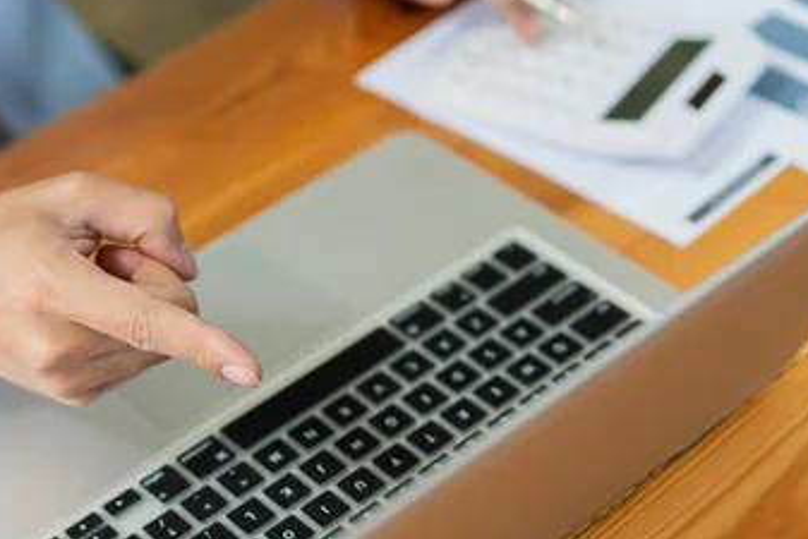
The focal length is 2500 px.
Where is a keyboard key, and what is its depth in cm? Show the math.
Pixel: (312, 389)
Edges: (228, 439), (394, 336)
Size in the image = √((394 - 228)² + (439 - 336)²) = 195 px
True size ≈ 8.3 cm
Distance = focal length · true size / size in the image = 2500 · 8.3 / 195 = 106.4 cm
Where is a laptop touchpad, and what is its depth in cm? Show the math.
Pixel: (250, 319)
Edges: (145, 415), (305, 279)
Size in the image = √((305 - 145)² + (415 - 279)²) = 210 px
True size ≈ 9.3 cm
Distance = focal length · true size / size in the image = 2500 · 9.3 / 210 = 110.7 cm
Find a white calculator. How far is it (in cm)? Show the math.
Pixel: (600, 85)
Edges: (427, 80), (749, 87)
Size in the image = √((749 - 427)² + (87 - 80)²) = 322 px
True size ≈ 15.4 cm
Distance = focal length · true size / size in the image = 2500 · 15.4 / 322 = 119.6 cm
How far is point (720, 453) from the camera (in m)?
1.035
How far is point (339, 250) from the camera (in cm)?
113.4
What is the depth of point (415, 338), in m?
1.077
